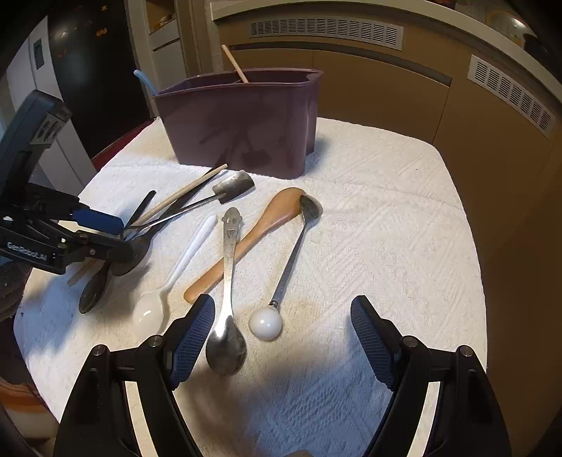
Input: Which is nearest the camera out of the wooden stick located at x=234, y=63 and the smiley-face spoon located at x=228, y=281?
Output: Pretty sure it's the smiley-face spoon.
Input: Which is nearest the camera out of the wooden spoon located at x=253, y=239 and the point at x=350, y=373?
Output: Pretty sure it's the point at x=350, y=373.
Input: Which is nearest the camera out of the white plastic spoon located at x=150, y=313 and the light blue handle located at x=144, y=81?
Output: Pretty sure it's the white plastic spoon.
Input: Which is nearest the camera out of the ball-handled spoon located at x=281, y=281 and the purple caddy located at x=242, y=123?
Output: Pretty sure it's the ball-handled spoon.
